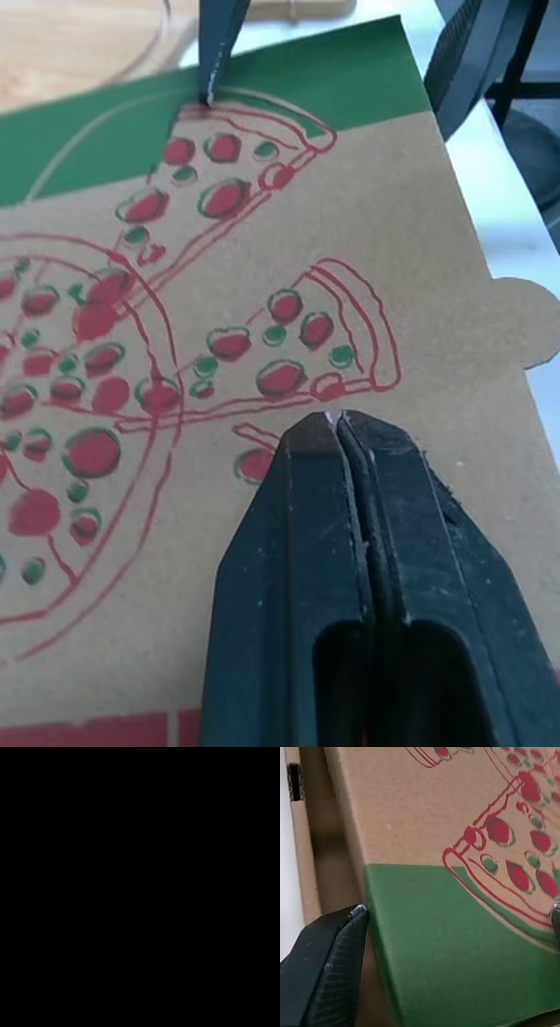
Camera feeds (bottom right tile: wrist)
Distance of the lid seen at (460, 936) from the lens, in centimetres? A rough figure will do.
10 centimetres.
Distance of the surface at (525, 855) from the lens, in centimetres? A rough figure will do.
13 centimetres.
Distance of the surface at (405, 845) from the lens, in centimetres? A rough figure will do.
11 centimetres.
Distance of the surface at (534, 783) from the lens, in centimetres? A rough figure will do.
16 centimetres.
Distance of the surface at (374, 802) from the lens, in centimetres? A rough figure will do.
11 centimetres.
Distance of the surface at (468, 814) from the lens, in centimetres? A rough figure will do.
13 centimetres.
